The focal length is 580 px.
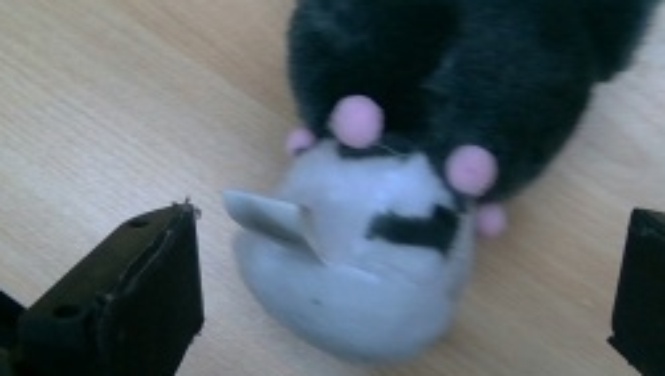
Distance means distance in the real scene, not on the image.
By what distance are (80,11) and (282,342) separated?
4.66 inches

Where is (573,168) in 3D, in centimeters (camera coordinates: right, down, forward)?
(6.7, -0.5, 15.7)

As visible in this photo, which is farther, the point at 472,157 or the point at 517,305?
the point at 517,305

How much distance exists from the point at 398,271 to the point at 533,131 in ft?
0.137

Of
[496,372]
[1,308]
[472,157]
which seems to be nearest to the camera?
[472,157]

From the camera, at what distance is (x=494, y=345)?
158 mm

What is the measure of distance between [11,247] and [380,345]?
0.417 ft

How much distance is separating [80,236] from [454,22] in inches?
5.05

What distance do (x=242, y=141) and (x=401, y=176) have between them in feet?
0.228

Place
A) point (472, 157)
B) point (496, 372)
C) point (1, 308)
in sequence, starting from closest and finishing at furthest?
point (472, 157)
point (496, 372)
point (1, 308)

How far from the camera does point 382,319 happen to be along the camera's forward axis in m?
0.117

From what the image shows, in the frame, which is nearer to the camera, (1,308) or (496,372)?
(496,372)

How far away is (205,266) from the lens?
0.172 meters

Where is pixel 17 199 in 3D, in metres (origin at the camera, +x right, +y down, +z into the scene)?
(-0.098, 0.004, 0.183)

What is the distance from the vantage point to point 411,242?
4.56 inches

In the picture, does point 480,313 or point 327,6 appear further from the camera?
point 480,313

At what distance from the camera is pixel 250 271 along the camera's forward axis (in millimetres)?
120

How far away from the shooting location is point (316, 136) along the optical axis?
114 millimetres

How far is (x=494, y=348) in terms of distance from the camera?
0.517 ft

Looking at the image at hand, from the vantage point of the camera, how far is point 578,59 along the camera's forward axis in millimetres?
123

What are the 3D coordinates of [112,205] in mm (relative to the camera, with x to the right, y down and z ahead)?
(-67, 5, 178)

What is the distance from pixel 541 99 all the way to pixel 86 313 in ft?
0.313

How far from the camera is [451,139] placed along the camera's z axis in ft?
0.389
